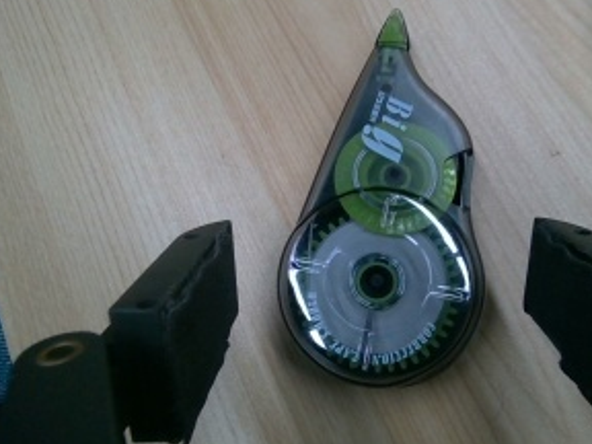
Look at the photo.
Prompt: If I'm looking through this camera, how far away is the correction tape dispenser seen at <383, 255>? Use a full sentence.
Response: The range from the camera to the correction tape dispenser seen at <383, 255> is 105 millimeters.

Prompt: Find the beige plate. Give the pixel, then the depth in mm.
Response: I don't see any beige plate in this image.

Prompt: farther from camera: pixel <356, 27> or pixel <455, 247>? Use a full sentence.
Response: In terms of distance to the camera, between pixel <356, 27> and pixel <455, 247> the larger belongs to pixel <356, 27>.

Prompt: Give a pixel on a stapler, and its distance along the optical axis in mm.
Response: I don't see any stapler in this image.

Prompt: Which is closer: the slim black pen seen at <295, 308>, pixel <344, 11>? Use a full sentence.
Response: I don't see a slim black pen.

